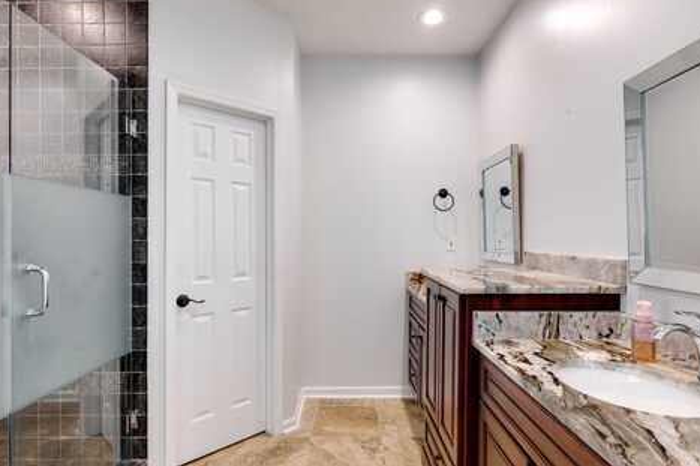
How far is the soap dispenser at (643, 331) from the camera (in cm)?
116.6
